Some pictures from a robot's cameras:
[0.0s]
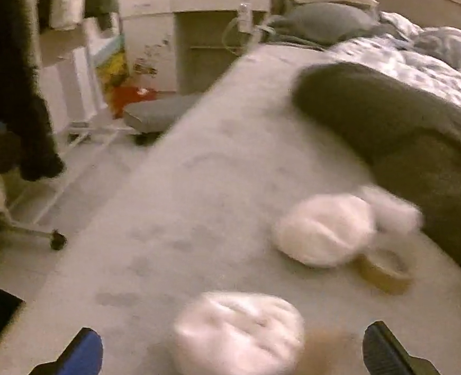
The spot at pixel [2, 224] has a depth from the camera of 0.85 m.
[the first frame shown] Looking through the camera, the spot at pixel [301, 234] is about 0.23 m away.
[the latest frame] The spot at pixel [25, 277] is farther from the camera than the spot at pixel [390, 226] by 0.52 m.
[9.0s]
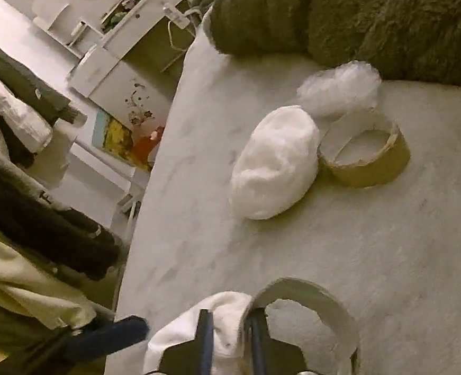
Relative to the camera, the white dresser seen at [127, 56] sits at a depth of 1.55 m.
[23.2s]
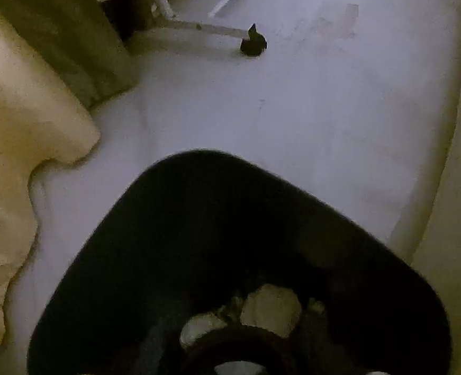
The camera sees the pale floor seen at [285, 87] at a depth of 0.56 m.
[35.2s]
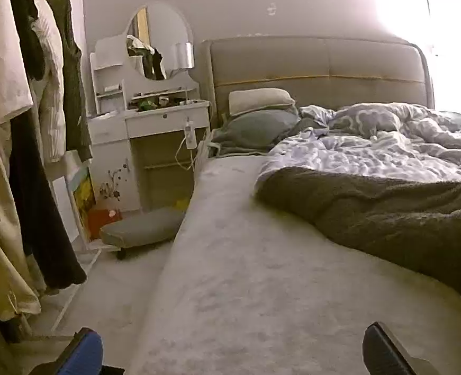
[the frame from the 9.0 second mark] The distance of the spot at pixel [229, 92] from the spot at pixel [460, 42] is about 0.29 m.
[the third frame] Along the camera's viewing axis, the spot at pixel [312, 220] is 0.18 m out.
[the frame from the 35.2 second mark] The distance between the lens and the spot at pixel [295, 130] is 1.42 m.
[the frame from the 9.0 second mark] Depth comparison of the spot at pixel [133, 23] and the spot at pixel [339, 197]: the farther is the spot at pixel [133, 23].
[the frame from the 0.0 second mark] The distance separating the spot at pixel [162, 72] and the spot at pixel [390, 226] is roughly 1.63 m.
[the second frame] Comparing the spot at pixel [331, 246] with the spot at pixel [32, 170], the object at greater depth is the spot at pixel [32, 170].
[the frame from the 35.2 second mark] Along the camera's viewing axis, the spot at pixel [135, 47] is 1.96 m out.
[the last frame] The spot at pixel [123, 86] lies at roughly 1.99 m from the camera.
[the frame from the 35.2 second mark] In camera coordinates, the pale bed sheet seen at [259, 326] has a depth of 0.36 m.
